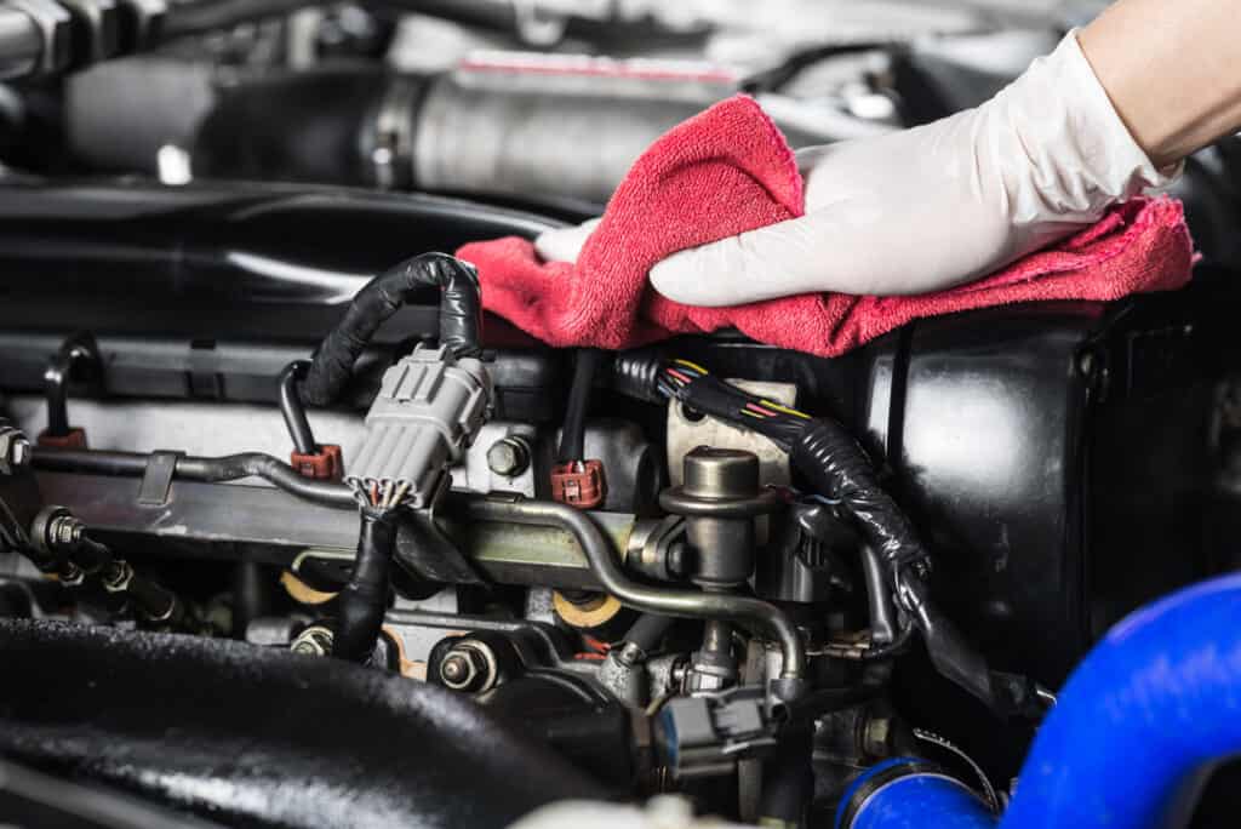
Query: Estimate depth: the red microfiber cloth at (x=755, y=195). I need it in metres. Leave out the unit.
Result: 0.665
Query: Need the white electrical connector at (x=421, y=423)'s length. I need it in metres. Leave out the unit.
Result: 0.055
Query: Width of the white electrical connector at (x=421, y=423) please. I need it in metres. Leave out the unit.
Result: 0.034
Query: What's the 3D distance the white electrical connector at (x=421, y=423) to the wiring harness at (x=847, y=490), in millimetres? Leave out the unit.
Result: 139
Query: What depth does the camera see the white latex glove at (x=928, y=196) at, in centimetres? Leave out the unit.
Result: 64.6
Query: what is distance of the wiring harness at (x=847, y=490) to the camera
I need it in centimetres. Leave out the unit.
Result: 62.2
